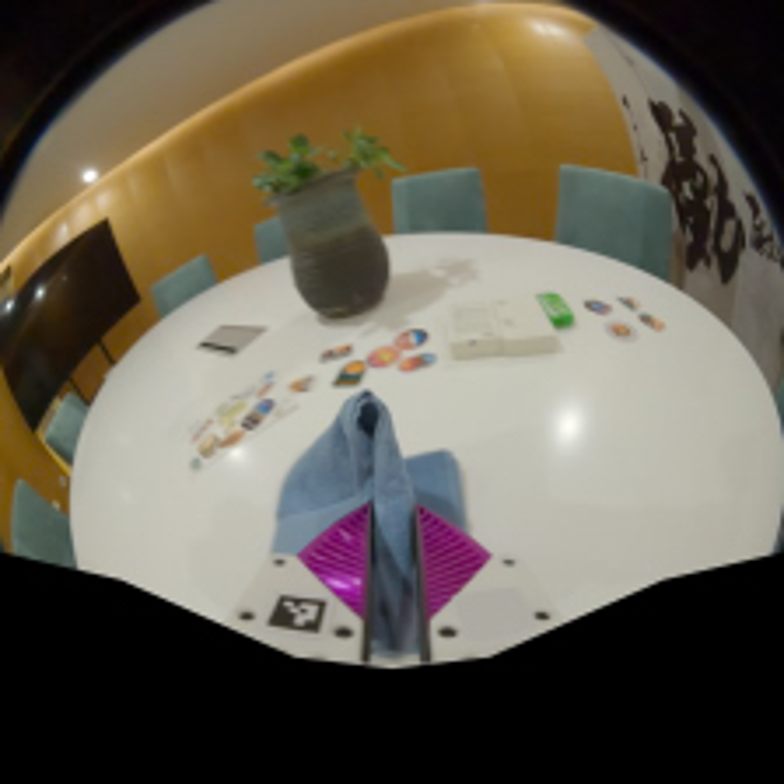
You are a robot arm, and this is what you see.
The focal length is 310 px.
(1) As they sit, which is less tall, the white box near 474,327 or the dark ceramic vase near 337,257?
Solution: white box
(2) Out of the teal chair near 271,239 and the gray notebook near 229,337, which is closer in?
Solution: gray notebook
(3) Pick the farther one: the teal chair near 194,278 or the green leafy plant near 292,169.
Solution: teal chair
